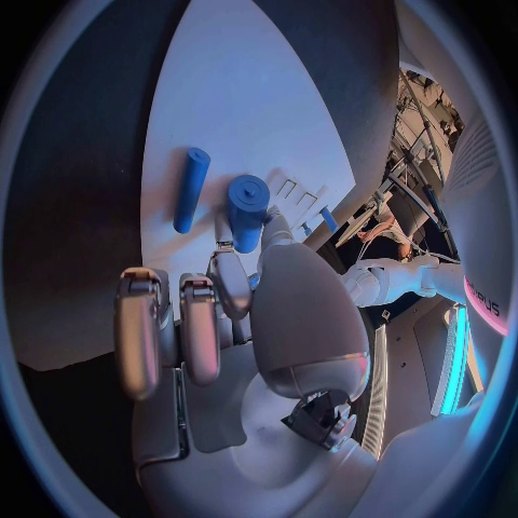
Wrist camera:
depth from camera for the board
2.5 inches
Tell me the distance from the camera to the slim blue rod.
3.1 inches
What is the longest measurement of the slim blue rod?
2.0 inches
